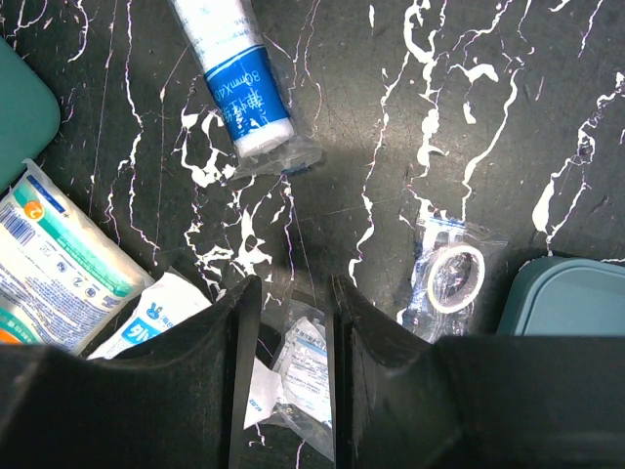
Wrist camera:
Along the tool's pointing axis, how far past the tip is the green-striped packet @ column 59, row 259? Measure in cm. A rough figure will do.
roughly 4cm
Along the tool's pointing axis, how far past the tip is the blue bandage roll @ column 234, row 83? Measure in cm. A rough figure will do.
roughly 8cm
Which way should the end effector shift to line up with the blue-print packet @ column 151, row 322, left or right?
left
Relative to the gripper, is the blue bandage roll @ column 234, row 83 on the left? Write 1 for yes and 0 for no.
1
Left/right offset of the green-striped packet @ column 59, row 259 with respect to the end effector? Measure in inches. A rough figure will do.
left by 5in
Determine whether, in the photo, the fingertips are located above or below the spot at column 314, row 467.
above
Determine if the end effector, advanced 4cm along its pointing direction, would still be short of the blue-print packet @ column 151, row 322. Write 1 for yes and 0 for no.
0
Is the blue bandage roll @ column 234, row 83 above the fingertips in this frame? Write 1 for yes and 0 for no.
1
